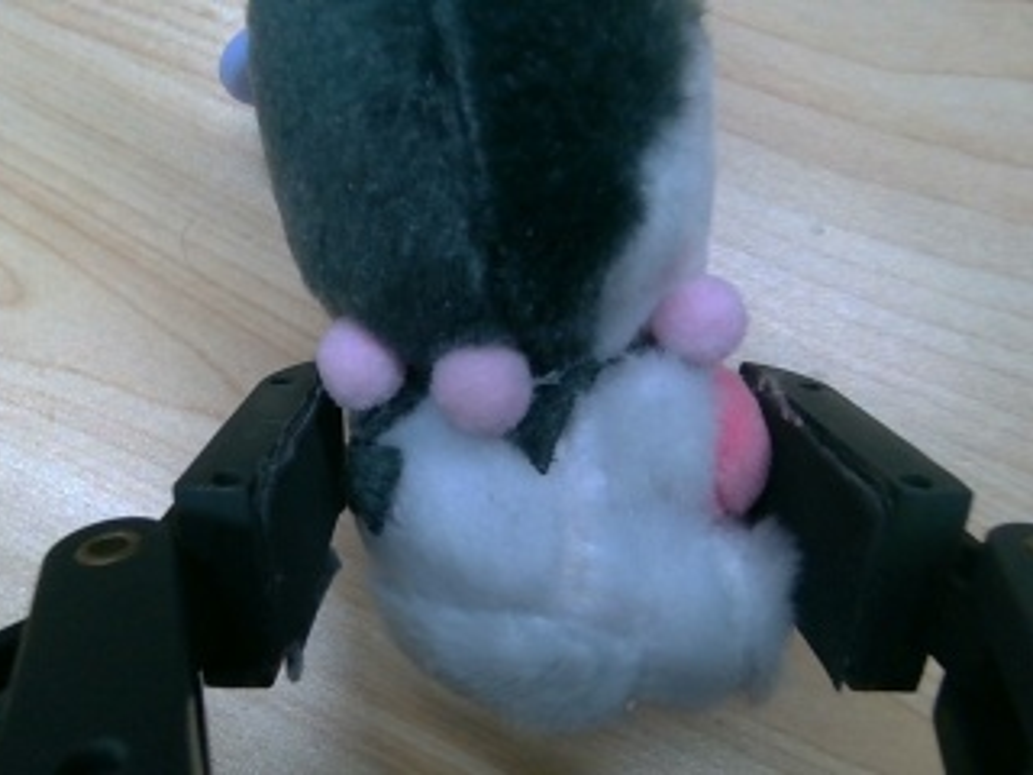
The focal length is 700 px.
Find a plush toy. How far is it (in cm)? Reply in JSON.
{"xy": [489, 130], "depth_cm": 5.3}
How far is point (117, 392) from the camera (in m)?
0.121
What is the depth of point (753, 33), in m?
0.130
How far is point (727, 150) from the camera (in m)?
0.128
